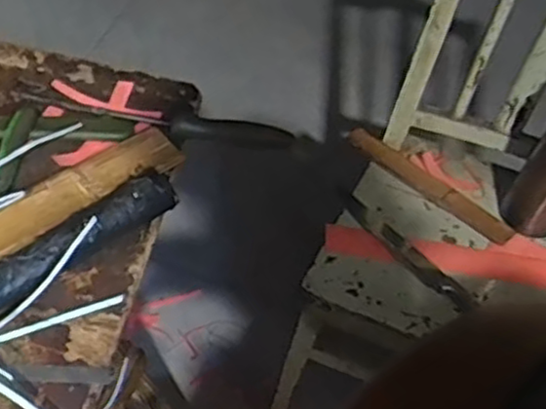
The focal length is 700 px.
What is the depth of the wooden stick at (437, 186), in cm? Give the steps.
Edge pixels: (349, 133), (509, 240)
Physical span ≈ 25.0 cm
Apparent span = √((509 − 349)² + (240 − 133)²) = 192 px
Depth = focal length × physical span ÷ apparent span = 700 × 25.0 ÷ 192 = 91.1 cm
